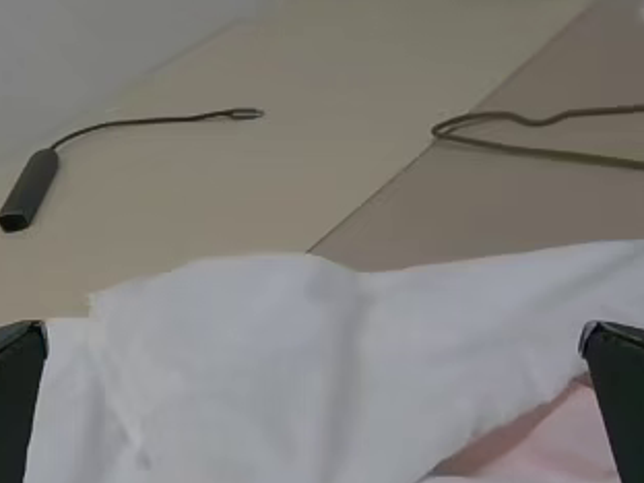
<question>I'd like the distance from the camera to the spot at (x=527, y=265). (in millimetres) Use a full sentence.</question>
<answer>The z-distance from the camera to the spot at (x=527, y=265) is 411 mm.</answer>
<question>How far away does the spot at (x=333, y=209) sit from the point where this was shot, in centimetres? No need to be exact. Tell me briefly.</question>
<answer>The spot at (x=333, y=209) is at a depth of 53 cm.</answer>
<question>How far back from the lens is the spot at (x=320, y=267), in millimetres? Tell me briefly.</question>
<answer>The spot at (x=320, y=267) sits 449 mm from the camera.</answer>
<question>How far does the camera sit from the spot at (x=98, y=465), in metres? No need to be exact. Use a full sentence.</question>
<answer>The spot at (x=98, y=465) lies at roughly 0.36 m from the camera.</answer>
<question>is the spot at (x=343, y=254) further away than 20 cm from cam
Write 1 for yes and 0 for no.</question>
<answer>1</answer>
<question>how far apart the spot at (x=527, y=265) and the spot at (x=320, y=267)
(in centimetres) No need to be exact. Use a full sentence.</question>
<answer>The estimated distance from the spot at (x=320, y=267) to the spot at (x=527, y=265) is 11 cm.</answer>
